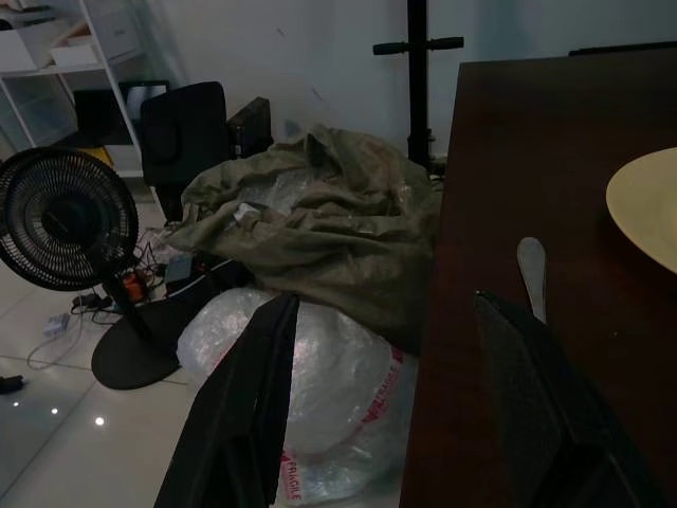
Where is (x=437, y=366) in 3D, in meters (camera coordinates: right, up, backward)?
(0.044, -0.054, -0.203)

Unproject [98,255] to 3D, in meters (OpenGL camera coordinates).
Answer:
(-0.533, -0.013, -0.949)

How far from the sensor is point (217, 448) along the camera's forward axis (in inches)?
2.66

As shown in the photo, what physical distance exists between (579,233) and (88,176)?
3.143 feet

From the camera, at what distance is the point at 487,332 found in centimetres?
9.8

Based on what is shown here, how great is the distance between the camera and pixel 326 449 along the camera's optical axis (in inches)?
29.36

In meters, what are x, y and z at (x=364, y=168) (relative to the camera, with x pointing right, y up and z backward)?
(0.049, 0.183, -0.995)

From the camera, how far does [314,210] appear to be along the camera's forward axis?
0.855 metres

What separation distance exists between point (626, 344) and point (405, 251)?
59.3cm

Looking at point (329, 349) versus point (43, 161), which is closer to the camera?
point (329, 349)

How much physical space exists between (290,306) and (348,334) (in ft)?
2.314

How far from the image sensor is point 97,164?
3.032 ft

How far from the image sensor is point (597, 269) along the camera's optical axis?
24.4 cm

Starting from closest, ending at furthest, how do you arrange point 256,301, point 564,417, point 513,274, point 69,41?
point 564,417
point 513,274
point 256,301
point 69,41

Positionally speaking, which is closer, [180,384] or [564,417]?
[564,417]

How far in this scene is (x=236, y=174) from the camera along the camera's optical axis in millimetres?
1007

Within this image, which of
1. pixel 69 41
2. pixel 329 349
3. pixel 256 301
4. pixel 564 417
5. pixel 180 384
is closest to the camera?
pixel 564 417

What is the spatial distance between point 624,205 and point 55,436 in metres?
1.191

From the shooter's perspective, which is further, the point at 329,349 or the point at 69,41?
the point at 69,41

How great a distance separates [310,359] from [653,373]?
57.4 centimetres

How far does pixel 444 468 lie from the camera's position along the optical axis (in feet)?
0.533

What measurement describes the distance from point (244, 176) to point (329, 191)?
24.0 centimetres

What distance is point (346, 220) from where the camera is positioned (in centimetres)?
82.1
